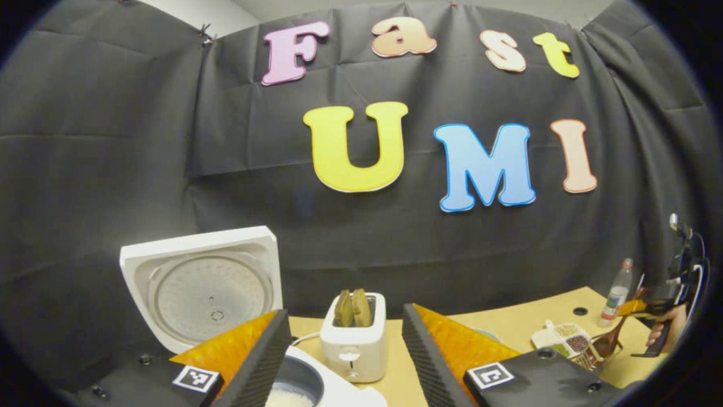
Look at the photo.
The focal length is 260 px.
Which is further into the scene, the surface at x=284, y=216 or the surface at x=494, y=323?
Farther: the surface at x=284, y=216

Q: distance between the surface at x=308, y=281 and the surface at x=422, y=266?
Looks like 0.419m.

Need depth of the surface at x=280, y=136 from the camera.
It's about 0.891m away.

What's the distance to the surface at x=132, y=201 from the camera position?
Approximately 0.620m.

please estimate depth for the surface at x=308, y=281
Estimated at 0.899m.

